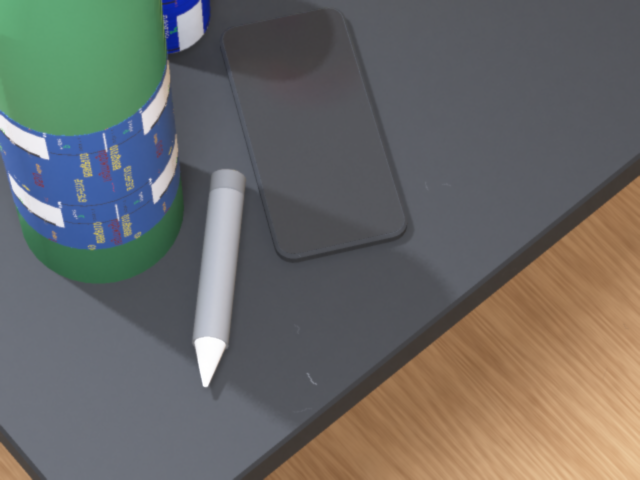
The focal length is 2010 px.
1. Give the range difference of point (586,445) relative to point (181,94). [cm] A rough figure will do.
roughly 64 cm
2. Work out how far the marker at pixel (218,269) is from the camera's viewpoint. [cm] A rough figure will do.
roughly 104 cm
3. Camera-to-point (151,176) range in cm? A rough figure will do.
roughly 98 cm
4. Estimate how far the marker at pixel (218,269) lies from point (434,395) in the physical scene. [cm] A rough figure will do.
roughly 76 cm
5. distance camera point (434,395)
[cm] A rough figure will do.
roughly 177 cm
6. Who is nearer to the camera, point (178,24) or point (601,238)?
point (178,24)
